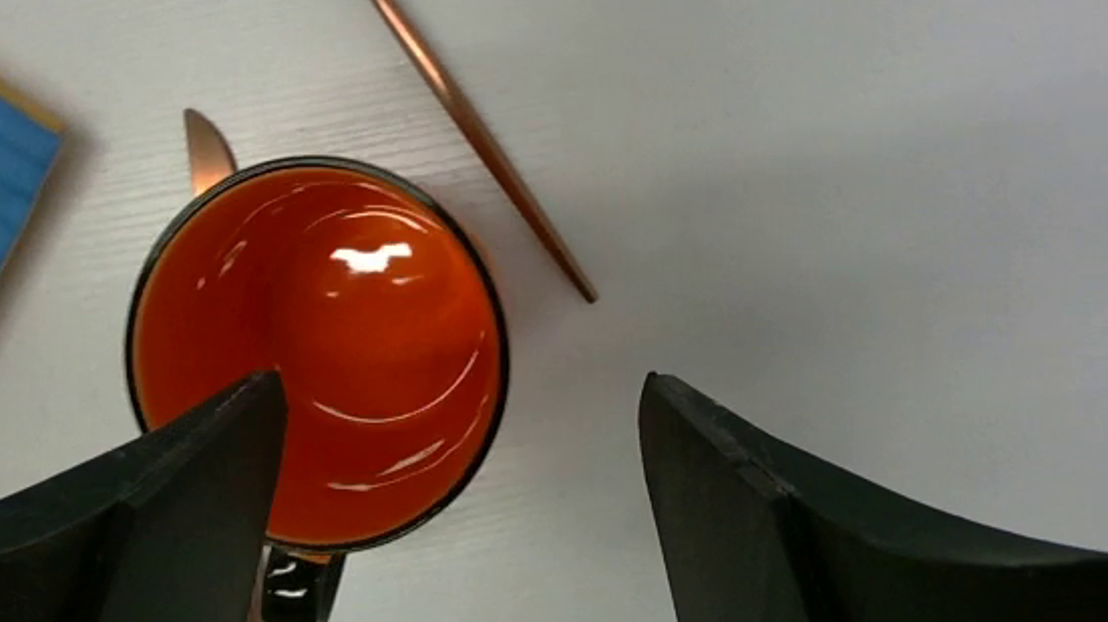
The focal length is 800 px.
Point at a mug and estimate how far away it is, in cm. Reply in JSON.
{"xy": [318, 270], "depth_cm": 25.5}
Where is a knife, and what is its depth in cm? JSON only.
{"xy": [212, 162], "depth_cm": 25.7}
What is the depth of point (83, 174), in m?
0.260
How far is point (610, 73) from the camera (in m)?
0.248
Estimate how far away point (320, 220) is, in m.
0.246
